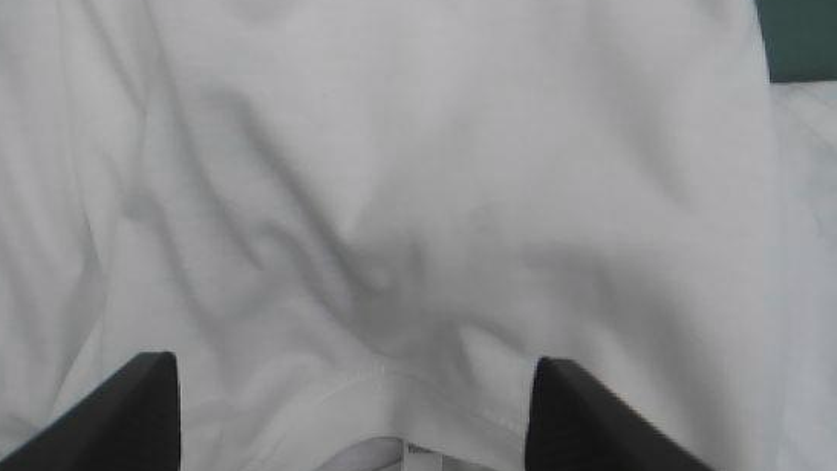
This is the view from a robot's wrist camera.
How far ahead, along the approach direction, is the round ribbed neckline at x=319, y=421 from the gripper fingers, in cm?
8.9 centimeters
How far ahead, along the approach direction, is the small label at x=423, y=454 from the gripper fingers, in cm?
8.5 centimeters
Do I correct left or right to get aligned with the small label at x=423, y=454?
right
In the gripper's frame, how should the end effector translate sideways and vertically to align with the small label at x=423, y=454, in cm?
right: 2.2 centimeters; down: 7.7 centimeters
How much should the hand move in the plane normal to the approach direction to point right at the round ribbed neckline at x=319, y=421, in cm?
left: 1.0 centimeters; down: 6.8 centimeters
